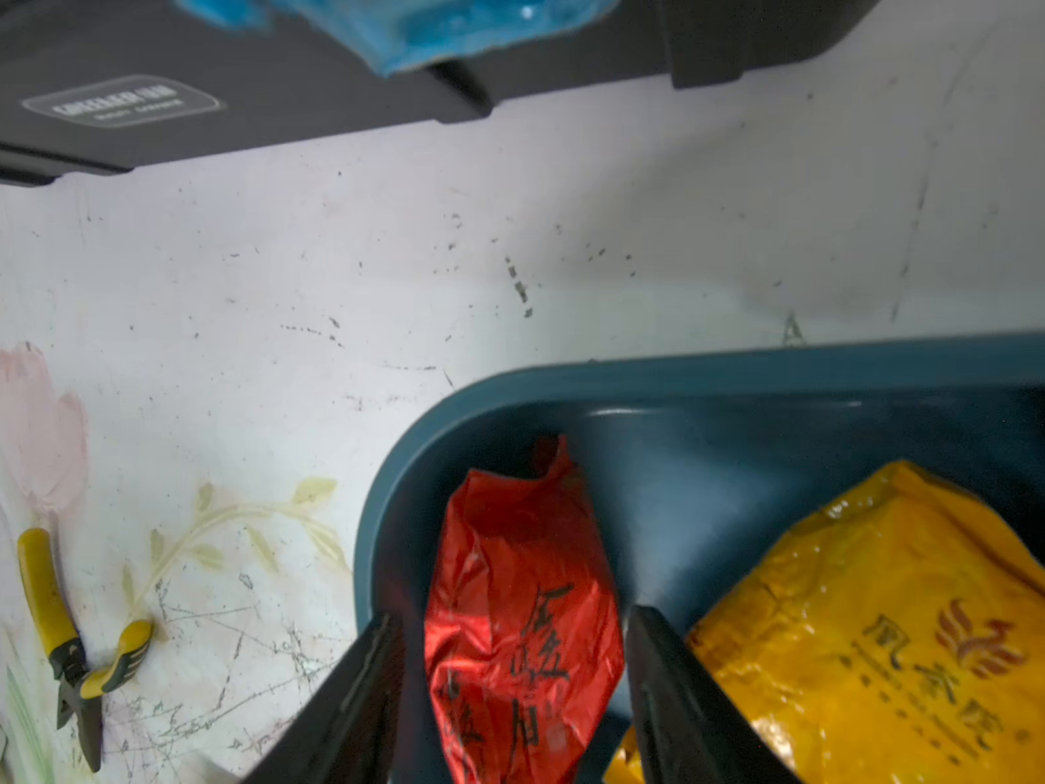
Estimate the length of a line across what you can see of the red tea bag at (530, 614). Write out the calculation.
Actual size ≈ 5.1 cm
Edge pixels: (424, 631), (615, 602)
Size in the image = √((615 − 424)² + (631 − 602)²) = 193 px
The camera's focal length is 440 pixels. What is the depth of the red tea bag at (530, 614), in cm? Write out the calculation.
Depth = focal length × actual size / size in the image = 440 × 5.1 / 193 = 11.6 cm
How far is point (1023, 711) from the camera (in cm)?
8.9
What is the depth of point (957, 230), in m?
0.103
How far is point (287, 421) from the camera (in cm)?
19.4
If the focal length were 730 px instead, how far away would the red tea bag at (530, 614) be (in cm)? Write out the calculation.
Depth = focal length × actual size / size in the image = 730 × 5.1 / 193 = 19.3 cm
